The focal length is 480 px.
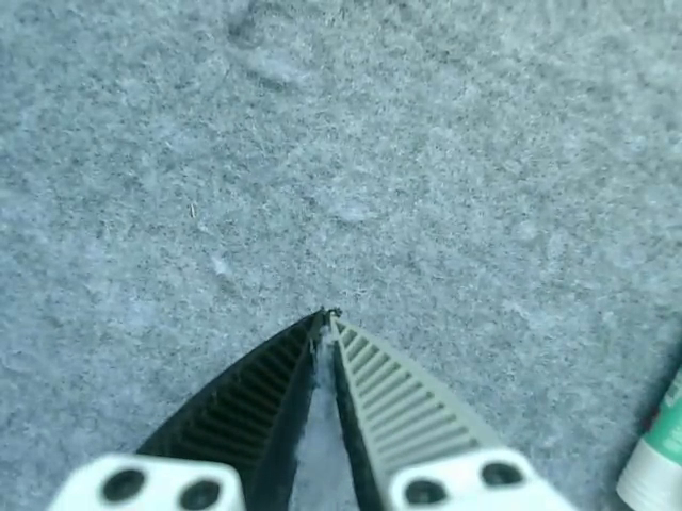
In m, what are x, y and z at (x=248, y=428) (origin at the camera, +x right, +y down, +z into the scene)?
(-0.017, 0.033, 0.091)

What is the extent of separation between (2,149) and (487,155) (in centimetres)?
14.8

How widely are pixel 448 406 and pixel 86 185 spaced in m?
0.124

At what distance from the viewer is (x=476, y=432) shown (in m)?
0.086

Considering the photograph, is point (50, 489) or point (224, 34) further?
point (50, 489)

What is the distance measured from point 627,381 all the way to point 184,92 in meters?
0.169

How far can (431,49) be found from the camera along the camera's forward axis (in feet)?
0.467

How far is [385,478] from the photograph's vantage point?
79 mm

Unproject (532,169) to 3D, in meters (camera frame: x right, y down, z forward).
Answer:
(0.059, -0.026, 0.148)

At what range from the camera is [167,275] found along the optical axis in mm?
153

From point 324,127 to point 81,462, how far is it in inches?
5.46

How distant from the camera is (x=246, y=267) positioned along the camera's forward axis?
153mm

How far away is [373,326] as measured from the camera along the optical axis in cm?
15.6

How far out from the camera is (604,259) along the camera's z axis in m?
0.153

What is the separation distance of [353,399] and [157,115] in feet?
0.336

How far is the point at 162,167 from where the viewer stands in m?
0.147

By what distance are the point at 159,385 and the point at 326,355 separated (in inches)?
2.60

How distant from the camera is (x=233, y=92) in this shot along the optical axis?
14.4cm

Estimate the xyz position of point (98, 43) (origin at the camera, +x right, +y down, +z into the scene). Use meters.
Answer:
(-0.071, -0.062, 0.141)

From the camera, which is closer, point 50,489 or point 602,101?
point 602,101

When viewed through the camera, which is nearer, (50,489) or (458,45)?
(458,45)
